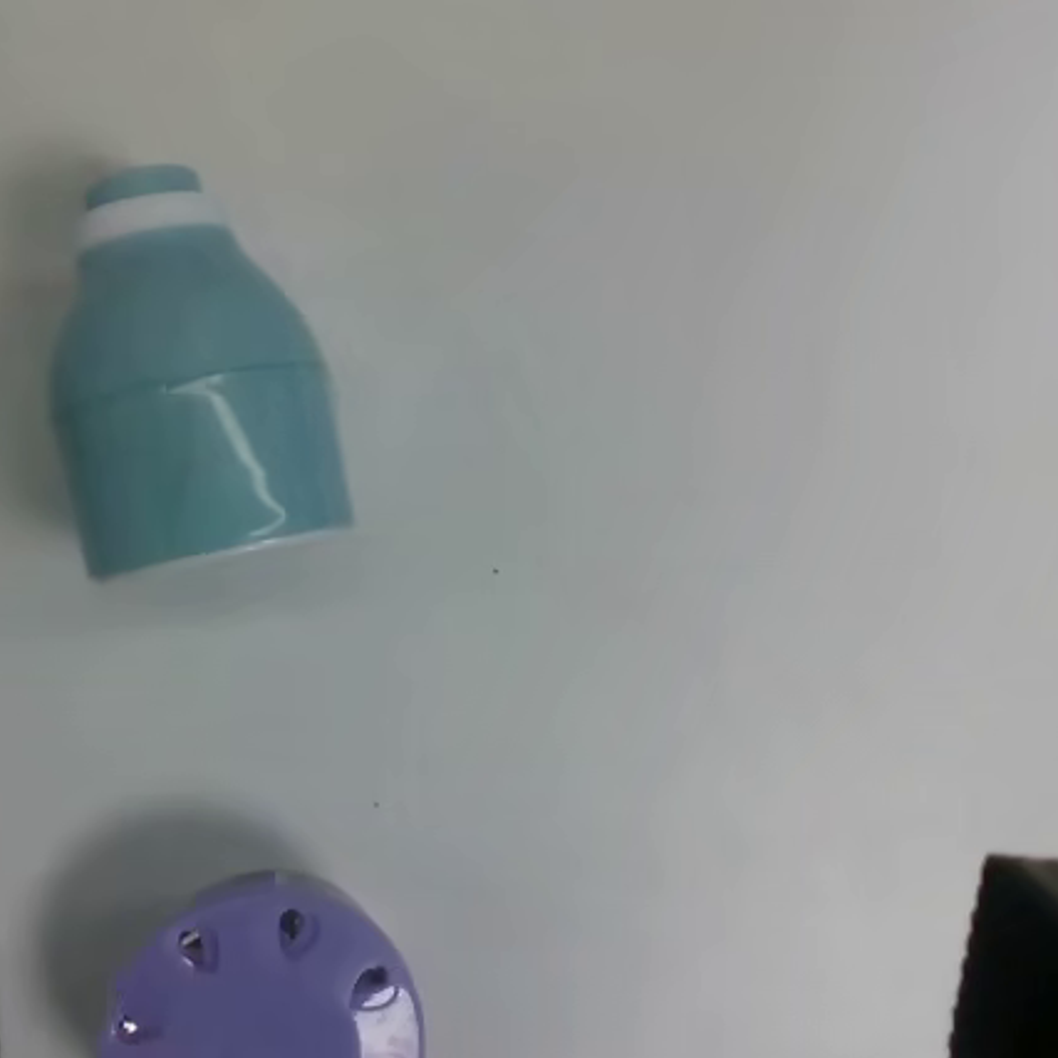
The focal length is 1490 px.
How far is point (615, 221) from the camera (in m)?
0.41
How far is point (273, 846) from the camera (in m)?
0.40
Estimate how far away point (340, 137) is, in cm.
40.0
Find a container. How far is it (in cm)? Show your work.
Location: (263, 1044)
Endpoints: (107, 1030), (422, 1030)
Size in pixels = 422 - 107 = 315 px
Real size ≈ 7.3 cm
Depth = focal length * real size / size in pixels = 1490 * 7.3 / 315 = 34.5 cm
